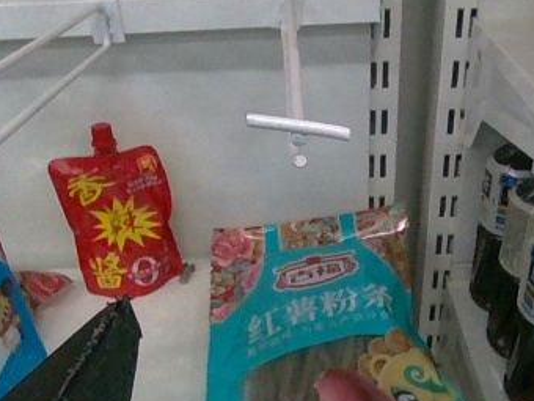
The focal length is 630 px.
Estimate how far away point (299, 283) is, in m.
0.56
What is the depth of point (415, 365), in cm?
47.1
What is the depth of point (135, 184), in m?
0.57
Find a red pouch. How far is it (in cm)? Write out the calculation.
Pixel: (113, 194)
Edges: (69, 226), (169, 193)
Size in pixels = √((169 − 69)² + (226 − 193)²) = 105 px
True size ≈ 9.4 cm
Depth = focal length × true size ÷ size in pixels = 630 × 9.4 ÷ 105 = 56.4 cm
